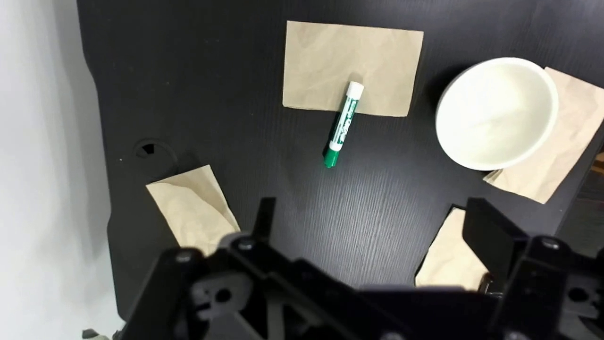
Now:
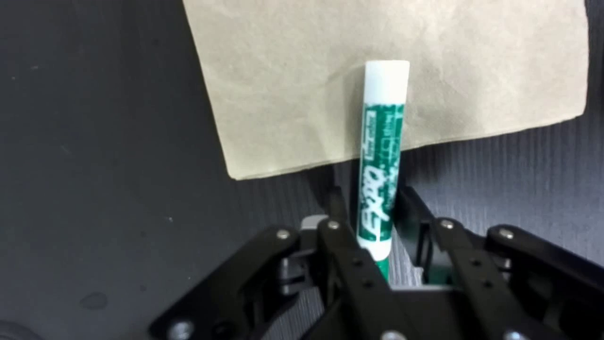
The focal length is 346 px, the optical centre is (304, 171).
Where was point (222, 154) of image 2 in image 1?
[283, 95]
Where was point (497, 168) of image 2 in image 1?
[376, 127]
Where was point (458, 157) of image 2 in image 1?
[365, 119]
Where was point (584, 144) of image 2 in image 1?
[405, 126]
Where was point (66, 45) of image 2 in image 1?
[236, 38]
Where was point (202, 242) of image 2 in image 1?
[264, 126]
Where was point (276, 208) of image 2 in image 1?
[296, 120]
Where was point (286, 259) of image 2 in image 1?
on the gripper
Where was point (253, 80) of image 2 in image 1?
[303, 73]
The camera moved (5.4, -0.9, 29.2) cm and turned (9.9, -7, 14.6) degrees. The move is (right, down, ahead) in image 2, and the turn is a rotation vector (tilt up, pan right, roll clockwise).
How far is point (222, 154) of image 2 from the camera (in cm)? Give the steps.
Match in image 1: (283, 95)
Lens distortion: small
Without the rotation = (283, 95) rotated by (-9.9, 7, -14.6) degrees = (314, 158)
Parallax in x = 314 - 222 = 92 px
Pixels from centre = 314 - 304 = 10 px
Depth = (focal length · move right - pixels from centre · move ahead) / parallax = (346 · 5.4 - 10 · 29.2) / 92 = (1868.4 - 292) / 92 = 1576.4 / 92 = 17.1 cm
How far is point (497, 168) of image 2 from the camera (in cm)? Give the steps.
Match in image 1: (376, 127)
Lens distortion: small
Without the rotation = (376, 127) rotated by (-9.9, 7, -14.6) degrees = (414, 164)
Parallax in x = 414 - 497 = -83 px
Pixels from centre = 414 - 304 = 110 px
Depth = (focal length · move right - pixels from centre · move ahead) / parallax = (346 · 5.4 - 110 · 29.2) / (-83) = (1868.4 - 3212) / (-83) = -1343.6 / (-83) = 16.2 cm
